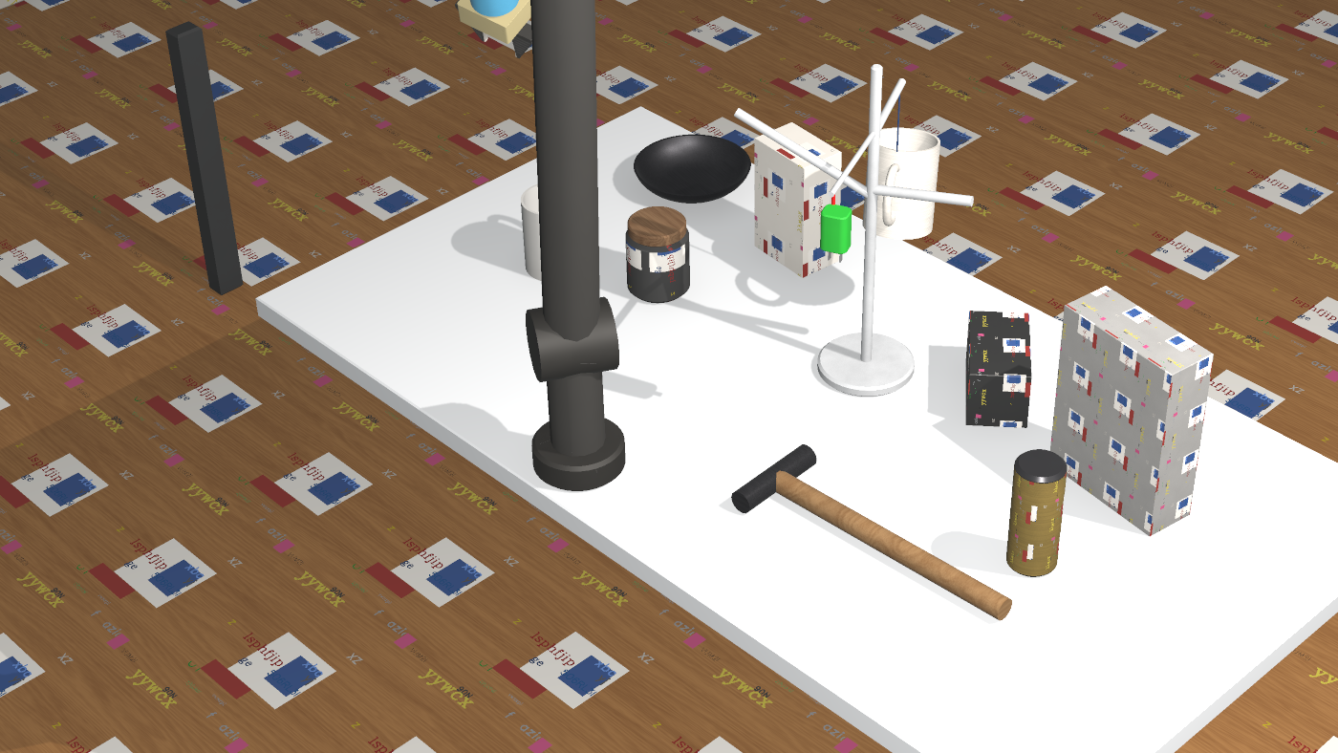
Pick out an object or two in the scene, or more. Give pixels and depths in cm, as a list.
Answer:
- box (793, 200): 277.2 cm

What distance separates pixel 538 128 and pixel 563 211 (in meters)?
0.096

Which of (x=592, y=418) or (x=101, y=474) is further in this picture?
(x=101, y=474)

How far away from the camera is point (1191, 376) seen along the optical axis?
2.315 meters

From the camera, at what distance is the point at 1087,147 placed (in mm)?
4271

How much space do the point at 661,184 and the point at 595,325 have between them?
0.628m

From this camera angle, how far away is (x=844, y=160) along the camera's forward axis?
13.959ft

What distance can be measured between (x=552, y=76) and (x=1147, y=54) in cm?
262.9

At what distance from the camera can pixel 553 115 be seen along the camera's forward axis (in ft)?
7.219

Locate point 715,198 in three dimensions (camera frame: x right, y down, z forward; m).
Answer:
(0.059, -0.229, 2.935)

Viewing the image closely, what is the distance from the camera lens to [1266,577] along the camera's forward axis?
2.367 m

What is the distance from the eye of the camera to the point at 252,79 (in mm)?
4548

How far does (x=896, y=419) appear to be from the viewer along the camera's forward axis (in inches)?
102.12

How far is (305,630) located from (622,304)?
0.801 metres

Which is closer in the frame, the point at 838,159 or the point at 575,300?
the point at 575,300

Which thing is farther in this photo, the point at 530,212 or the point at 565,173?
the point at 530,212

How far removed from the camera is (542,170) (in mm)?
2260

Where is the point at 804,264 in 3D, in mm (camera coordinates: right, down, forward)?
(166, -138, 2812)
